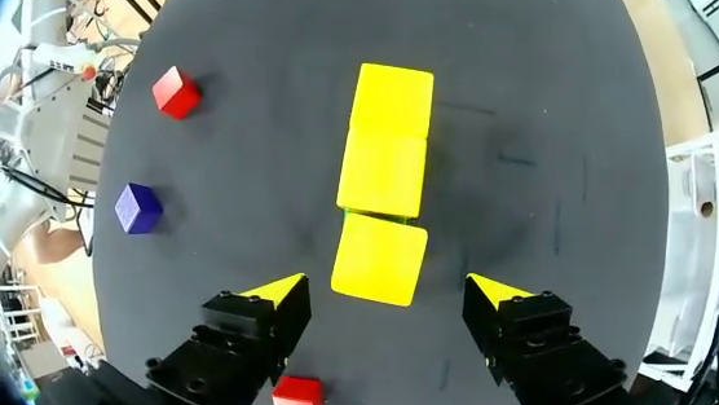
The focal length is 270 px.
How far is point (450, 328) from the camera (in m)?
0.18
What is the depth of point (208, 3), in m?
0.20
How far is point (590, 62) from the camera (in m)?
0.22
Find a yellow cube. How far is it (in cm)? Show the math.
Location: (380, 254)
Edge pixels: (337, 250), (419, 269)
Size in pixels = sqrt((419 - 337)^2 + (269 - 250)^2) = 84 px
True size ≈ 3.0 cm
Distance = focal length * true size / size in pixels = 270 * 3.0 / 84 = 9.6 cm
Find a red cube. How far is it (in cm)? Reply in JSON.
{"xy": [298, 396], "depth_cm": 13.6}
